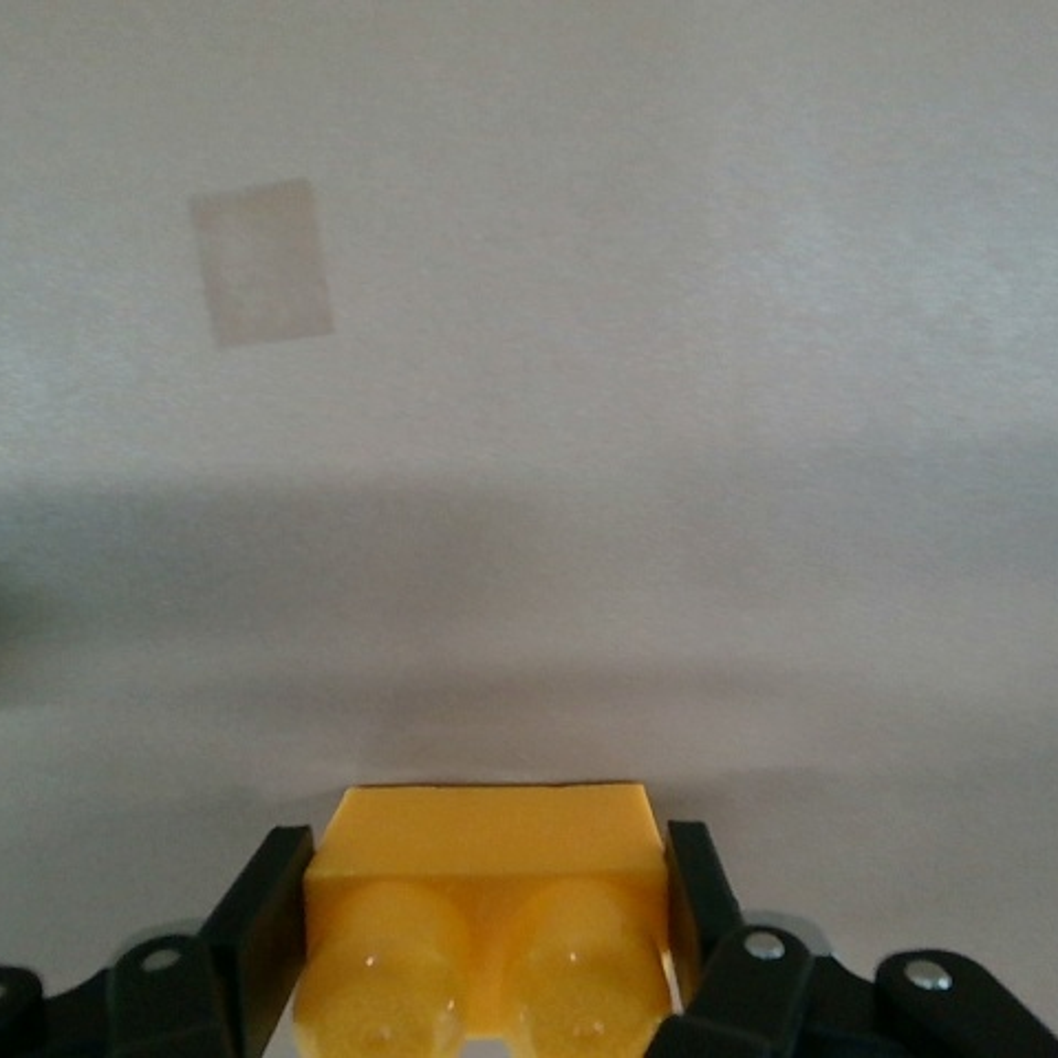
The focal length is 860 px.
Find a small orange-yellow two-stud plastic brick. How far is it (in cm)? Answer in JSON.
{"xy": [472, 909], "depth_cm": 14.1}
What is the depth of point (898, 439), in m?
0.174
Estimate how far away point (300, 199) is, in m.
0.164
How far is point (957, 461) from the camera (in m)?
0.175
